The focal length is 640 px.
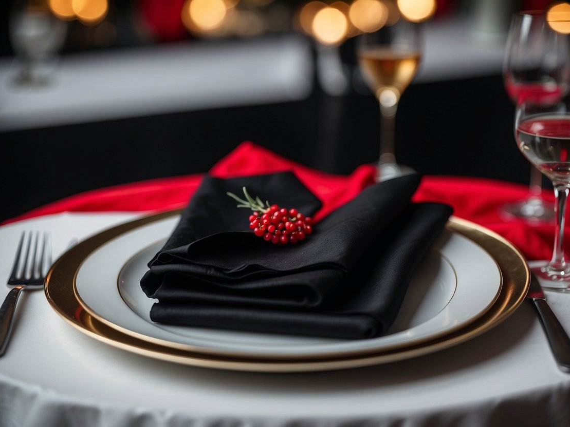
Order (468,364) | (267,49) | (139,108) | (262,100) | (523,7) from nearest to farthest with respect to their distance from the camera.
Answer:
1. (468,364)
2. (139,108)
3. (262,100)
4. (267,49)
5. (523,7)

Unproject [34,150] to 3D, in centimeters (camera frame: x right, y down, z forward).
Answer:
(-93, -24, 238)

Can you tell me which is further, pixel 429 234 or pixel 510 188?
pixel 510 188

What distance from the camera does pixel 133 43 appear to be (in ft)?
11.0

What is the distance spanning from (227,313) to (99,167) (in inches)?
80.4

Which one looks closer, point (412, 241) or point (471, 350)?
point (471, 350)

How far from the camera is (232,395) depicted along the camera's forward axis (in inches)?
19.9

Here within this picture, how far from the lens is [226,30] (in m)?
3.52

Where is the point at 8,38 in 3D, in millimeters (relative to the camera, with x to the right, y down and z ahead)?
(-1423, -902, 3293)

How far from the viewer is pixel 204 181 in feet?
2.72

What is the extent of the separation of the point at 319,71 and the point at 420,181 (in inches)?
89.5

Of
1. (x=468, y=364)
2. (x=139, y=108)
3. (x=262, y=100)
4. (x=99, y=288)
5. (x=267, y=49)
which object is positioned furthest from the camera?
(x=267, y=49)

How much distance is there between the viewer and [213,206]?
768mm

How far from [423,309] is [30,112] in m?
1.65

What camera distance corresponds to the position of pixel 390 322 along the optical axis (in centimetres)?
54

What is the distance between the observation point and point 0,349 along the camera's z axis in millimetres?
559

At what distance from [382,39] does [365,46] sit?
4 cm

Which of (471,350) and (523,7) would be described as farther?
(523,7)

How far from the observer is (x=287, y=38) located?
11.5 ft

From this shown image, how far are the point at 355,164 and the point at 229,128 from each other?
0.62 metres

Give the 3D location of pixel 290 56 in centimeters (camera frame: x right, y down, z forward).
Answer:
(2, -75, 306)

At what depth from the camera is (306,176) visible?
1.22 meters

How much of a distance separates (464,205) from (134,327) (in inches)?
28.5
